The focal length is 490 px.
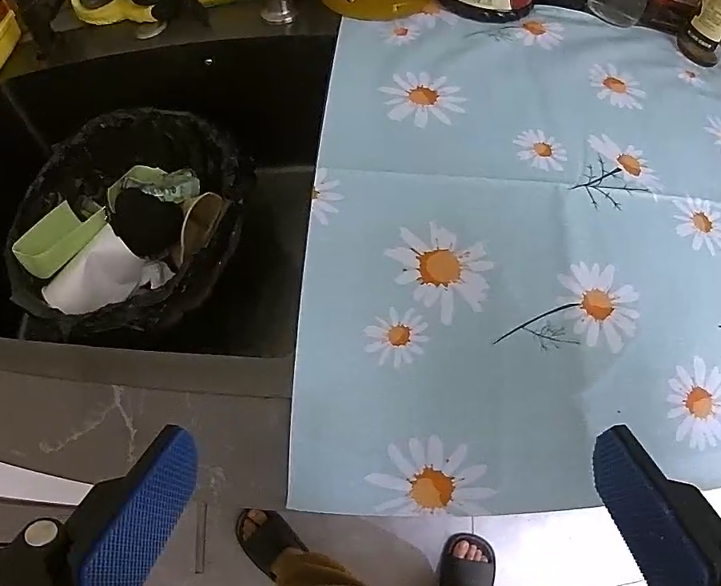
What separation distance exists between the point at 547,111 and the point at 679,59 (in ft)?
0.70

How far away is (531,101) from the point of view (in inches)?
14.40

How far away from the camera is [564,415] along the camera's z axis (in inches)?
10.38

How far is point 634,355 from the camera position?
0.28 meters

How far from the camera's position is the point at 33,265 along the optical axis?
374 millimetres

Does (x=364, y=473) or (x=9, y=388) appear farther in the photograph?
(x=9, y=388)

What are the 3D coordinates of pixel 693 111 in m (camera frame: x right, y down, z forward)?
(0.312, -0.174, 0.367)

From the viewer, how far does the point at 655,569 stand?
7.0 centimetres

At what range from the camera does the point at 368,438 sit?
263 millimetres

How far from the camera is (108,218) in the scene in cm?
40.6

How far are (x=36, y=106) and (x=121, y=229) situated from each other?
0.25 metres

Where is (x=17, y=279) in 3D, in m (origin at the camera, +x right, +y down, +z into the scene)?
(-0.311, -0.012, 0.368)

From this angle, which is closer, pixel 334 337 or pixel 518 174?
pixel 334 337

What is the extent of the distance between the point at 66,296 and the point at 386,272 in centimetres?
28.4

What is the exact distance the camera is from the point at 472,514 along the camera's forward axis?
0.24 meters

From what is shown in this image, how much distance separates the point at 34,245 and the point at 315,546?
902 millimetres
